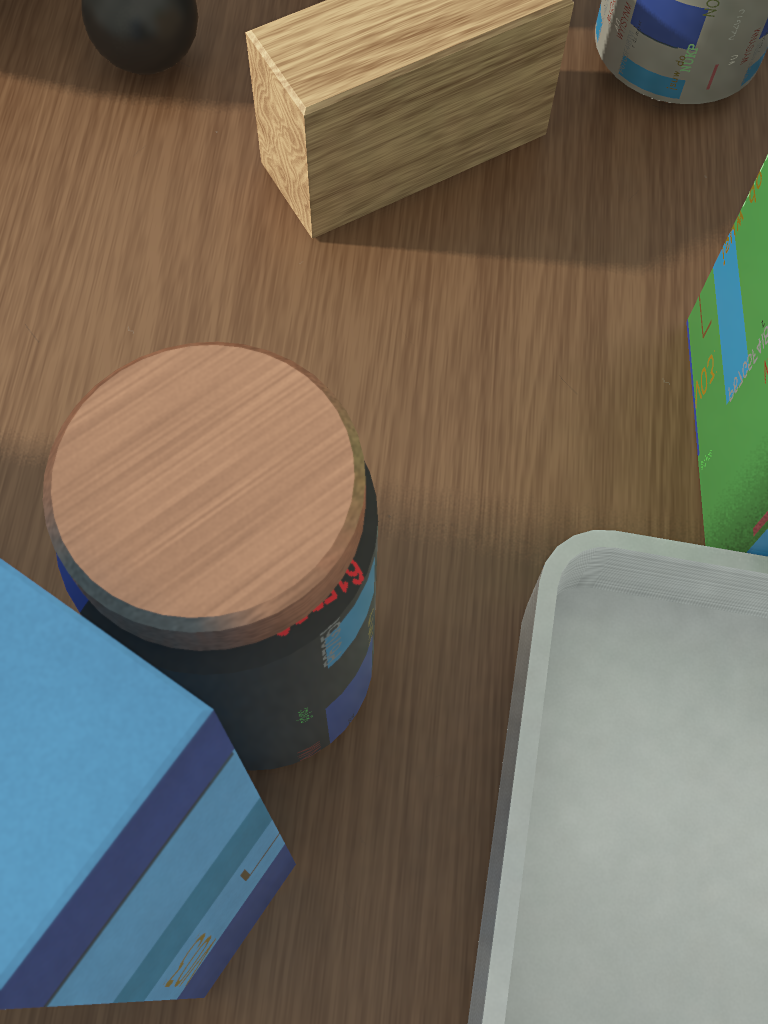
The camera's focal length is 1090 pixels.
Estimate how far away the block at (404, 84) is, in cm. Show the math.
Actual size ~ 10.7 cm
Edges: (259, 143), (570, 18)
Size in the image = sqrt((570 - 259)**2 + (143 - 18)**2) = 335 px
Distance from the camera = focal length * actual size / size in the image = 1090 * 10.7 / 335 = 34.8 cm
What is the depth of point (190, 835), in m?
0.154
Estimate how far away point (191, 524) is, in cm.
19.2
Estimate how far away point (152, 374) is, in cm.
20.4
